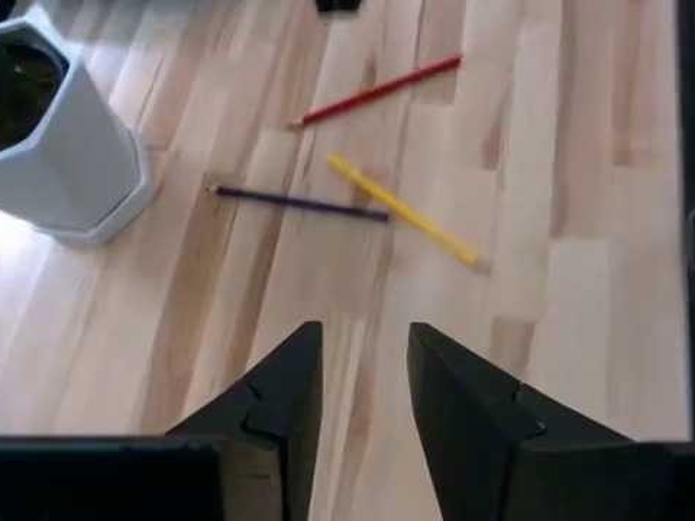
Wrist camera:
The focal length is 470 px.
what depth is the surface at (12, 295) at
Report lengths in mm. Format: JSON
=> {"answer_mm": 426}
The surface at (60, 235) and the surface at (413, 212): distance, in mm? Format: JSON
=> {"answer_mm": 322}
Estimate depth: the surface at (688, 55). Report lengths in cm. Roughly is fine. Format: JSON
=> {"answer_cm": 42}
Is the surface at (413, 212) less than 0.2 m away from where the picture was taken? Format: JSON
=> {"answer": false}
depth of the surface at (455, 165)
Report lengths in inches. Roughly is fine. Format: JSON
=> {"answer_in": 16}
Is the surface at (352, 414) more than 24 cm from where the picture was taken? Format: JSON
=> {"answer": true}
